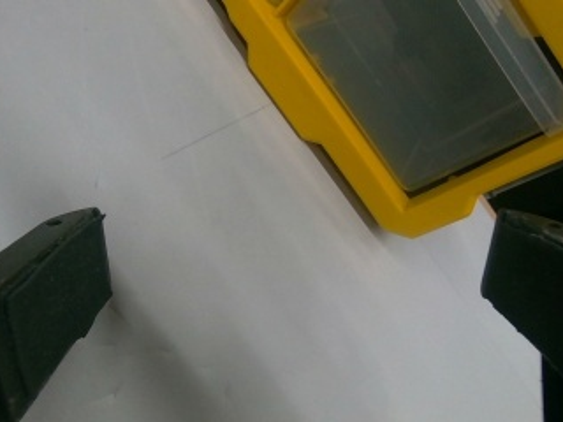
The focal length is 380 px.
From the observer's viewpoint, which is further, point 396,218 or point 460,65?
point 396,218

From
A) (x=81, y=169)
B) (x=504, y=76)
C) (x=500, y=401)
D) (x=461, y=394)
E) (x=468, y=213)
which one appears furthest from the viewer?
(x=500, y=401)

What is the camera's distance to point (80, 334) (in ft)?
0.234

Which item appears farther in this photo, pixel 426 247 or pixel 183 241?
pixel 426 247

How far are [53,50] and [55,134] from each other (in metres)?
0.035

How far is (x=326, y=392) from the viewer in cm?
14.6

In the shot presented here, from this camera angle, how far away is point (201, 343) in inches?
4.75

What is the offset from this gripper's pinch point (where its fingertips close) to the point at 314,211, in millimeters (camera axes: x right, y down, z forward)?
(13, -8, 77)

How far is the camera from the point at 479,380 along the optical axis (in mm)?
229

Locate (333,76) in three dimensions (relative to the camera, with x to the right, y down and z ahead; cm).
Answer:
(2.6, -6.8, 19.4)

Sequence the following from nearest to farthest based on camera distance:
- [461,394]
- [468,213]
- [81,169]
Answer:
[81,169] → [468,213] → [461,394]

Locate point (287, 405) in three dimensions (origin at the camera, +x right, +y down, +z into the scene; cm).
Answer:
(0.2, 6.8, 13.3)

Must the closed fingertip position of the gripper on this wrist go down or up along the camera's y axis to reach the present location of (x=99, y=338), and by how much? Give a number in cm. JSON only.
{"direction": "down", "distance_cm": 2.6}

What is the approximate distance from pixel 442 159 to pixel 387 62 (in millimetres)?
53

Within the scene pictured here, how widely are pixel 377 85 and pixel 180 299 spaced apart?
5.36 inches

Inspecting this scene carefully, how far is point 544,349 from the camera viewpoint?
8.0 centimetres

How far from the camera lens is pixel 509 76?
0.503 feet

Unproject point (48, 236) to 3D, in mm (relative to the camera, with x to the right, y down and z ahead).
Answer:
(-40, 4, 64)

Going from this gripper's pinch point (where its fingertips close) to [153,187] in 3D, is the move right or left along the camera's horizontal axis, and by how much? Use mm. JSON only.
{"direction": "left", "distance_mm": 48}

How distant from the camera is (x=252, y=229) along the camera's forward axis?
157mm

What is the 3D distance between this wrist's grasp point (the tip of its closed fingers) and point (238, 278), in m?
0.039

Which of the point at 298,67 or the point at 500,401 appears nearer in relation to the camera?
the point at 298,67

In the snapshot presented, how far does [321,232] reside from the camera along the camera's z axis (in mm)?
186

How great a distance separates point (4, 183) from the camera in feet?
0.330

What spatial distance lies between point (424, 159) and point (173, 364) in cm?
15.0

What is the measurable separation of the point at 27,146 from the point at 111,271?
0.045 m
